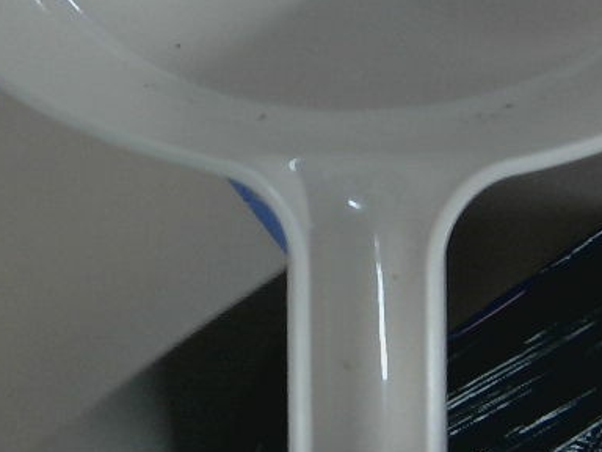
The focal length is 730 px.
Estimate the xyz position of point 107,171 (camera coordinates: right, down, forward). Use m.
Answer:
(-0.091, -0.025, 0.342)

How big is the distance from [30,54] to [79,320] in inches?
8.18

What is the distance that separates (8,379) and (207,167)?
263mm

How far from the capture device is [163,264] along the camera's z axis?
0.356m

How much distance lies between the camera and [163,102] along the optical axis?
0.656 feet

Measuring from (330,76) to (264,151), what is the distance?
51 millimetres

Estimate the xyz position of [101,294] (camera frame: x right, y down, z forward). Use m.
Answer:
(-0.098, 0.034, 0.359)

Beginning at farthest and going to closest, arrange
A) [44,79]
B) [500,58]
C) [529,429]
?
[529,429] → [500,58] → [44,79]

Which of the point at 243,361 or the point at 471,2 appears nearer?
the point at 471,2

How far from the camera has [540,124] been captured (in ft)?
0.579

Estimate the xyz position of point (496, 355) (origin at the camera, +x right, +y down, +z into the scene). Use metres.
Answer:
(0.088, 0.058, 0.326)

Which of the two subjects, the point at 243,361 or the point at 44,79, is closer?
the point at 44,79

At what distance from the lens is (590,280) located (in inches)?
12.94

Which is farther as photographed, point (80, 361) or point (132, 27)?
point (80, 361)

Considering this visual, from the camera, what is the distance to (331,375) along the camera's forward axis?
145 mm

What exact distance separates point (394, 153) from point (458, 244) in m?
0.196

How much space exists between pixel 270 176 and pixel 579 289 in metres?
0.221

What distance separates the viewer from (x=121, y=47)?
21.0 cm

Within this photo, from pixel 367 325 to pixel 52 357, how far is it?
26.5 centimetres

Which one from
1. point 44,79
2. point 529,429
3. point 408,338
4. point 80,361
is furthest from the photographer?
point 80,361

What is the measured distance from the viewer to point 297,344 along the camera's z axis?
5.83 inches

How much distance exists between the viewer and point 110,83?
0.193 meters

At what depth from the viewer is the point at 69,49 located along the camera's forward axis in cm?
19.7
